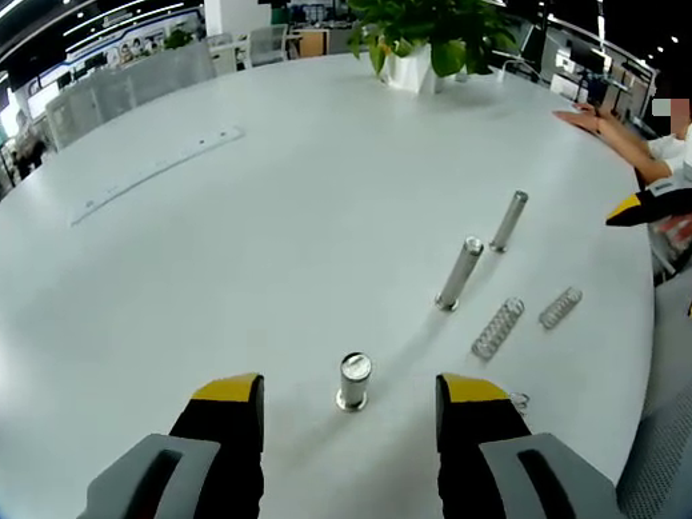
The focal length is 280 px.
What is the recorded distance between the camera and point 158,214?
25.1 centimetres

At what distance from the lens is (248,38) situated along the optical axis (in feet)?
6.680

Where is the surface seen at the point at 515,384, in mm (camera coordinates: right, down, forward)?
(109, 81, 145)

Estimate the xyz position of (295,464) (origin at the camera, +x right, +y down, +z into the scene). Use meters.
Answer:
(-0.026, 0.108, 0.118)

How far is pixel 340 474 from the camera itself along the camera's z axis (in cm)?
11.6

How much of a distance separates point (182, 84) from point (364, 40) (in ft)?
2.107

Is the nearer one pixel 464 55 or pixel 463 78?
pixel 464 55

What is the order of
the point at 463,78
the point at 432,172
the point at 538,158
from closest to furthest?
the point at 432,172 → the point at 538,158 → the point at 463,78

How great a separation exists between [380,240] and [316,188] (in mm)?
93

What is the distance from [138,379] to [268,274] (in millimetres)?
126

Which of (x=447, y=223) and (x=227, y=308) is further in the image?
(x=447, y=223)

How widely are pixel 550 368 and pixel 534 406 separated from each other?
3.2 centimetres

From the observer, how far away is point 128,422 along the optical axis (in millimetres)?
118

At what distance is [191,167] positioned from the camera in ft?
1.029

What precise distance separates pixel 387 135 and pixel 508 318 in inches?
11.62

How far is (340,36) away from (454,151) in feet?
15.261

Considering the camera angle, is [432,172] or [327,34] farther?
[327,34]

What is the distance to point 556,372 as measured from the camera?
0.480 feet

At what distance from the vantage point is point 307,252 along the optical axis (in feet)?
0.713

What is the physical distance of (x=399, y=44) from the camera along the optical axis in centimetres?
46.1

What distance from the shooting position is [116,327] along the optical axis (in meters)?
0.162

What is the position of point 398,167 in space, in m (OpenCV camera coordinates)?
(0.060, -0.105, 0.308)

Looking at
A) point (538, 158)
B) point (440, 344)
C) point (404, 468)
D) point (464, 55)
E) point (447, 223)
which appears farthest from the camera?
point (464, 55)
